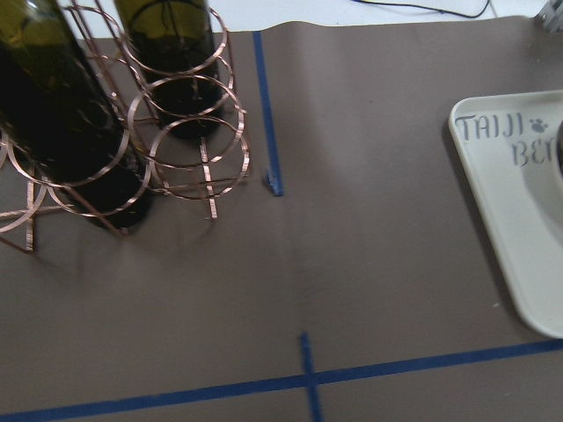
[request] From where this photo was taken, how far away is point x=266, y=178? (Unit: millimeters)
[reply] around 427 mm
[request] Point x=216, y=296 closer than 200 mm to the lens?
[reply] no
[request] Tell me the distance between the camera and point x=367, y=39. (Unit: millimeters)
[reply] around 502 mm
[request] For this image, determine the depth of point x=81, y=387. (Unit: millimeters)
[reply] around 348 mm
[request] What is the depth value of point x=187, y=318? (Unit: millimeters)
[reply] around 372 mm
[request] Could you tell me how far apart point x=266, y=178 and point x=187, y=318 really are? (Unit: millimeters)
[reply] around 159 mm
[request] What depth does the camera see point x=445, y=336 at? (Unit: millimeters)
[reply] around 374 mm
